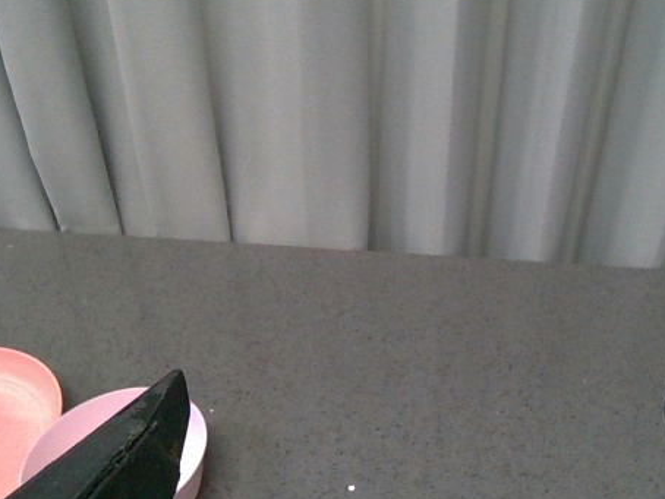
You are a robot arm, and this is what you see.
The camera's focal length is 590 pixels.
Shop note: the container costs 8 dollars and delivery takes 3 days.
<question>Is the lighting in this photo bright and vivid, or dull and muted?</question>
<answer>Dull and muted</answer>
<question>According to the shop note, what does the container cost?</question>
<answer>8 dollars</answer>
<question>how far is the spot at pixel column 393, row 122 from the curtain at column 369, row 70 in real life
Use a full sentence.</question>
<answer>Measured point to point, the curtain at column 369, row 70 and the spot at pixel column 393, row 122 are 6.3 cm apart.</answer>
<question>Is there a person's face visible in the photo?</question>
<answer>No, there is no face in view.</answer>
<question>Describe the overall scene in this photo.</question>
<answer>A mostly bare, speckled grey surface stretches in front of pale grey hanging fabric. In the lower left, a pink round container and a coral-coloured round item sit close together, with a dark gripper part reaching in over the pink one.</answer>
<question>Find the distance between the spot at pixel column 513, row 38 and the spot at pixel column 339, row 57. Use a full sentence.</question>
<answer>distance from the spot at pixel column 513, row 38 to the spot at pixel column 339, row 57 is roughly 18.8 cm</answer>
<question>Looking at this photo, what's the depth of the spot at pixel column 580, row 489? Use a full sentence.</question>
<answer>The distance between the lens and the spot at pixel column 580, row 489 is 41.5 cm.</answer>
